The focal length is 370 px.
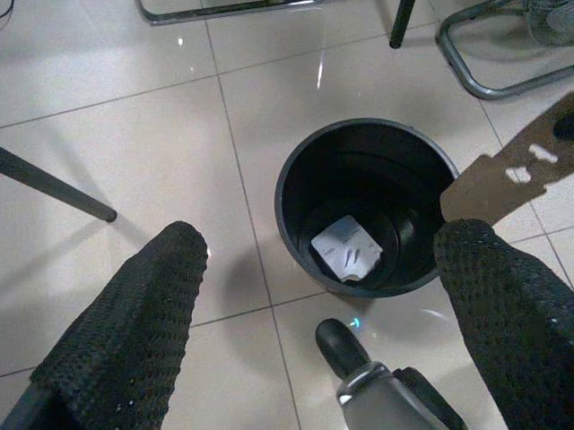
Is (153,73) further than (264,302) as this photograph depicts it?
Yes

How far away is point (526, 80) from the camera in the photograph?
82.3 centimetres

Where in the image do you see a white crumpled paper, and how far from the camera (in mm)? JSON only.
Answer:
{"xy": [347, 249], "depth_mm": 681}

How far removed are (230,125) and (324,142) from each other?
343mm

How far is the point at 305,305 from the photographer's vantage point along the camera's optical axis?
677mm

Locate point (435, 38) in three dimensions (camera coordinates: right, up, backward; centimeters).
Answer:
(34.2, 41.3, -86.1)

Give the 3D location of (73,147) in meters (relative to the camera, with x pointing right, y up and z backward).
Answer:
(-0.472, 0.144, -0.794)

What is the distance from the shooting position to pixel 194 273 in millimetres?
94

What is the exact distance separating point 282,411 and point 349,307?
8.33 inches

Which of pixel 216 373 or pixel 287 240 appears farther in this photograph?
pixel 216 373

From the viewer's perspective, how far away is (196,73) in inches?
33.39

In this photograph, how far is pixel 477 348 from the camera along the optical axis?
8.1cm

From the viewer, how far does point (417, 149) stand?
0.52 metres

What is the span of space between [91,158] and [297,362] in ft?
1.97

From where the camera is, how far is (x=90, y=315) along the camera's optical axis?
0.06 metres

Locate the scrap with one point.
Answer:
(502, 175)

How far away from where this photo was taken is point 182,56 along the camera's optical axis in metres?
0.86

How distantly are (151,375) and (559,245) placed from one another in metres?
0.84

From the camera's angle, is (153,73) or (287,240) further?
(153,73)
